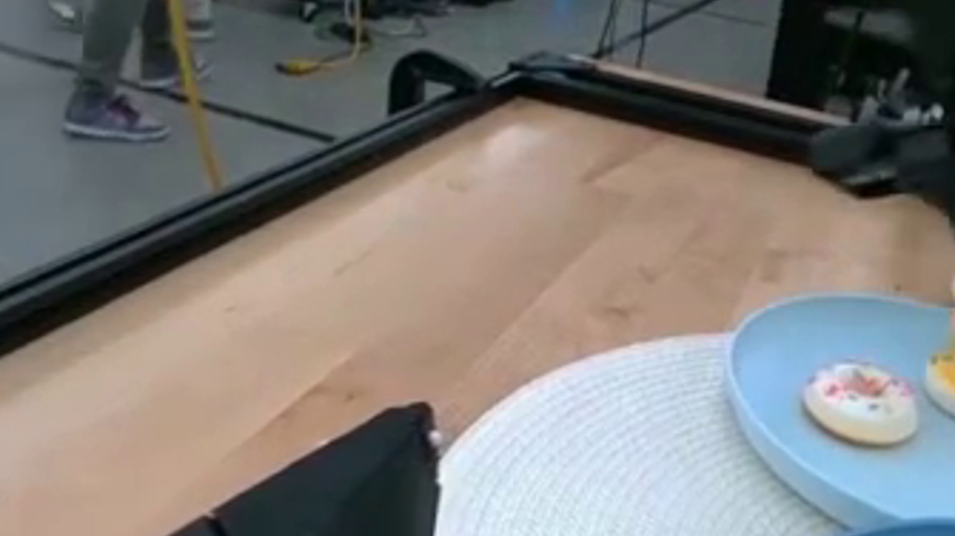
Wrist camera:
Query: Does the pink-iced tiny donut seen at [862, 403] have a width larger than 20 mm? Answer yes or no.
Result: yes
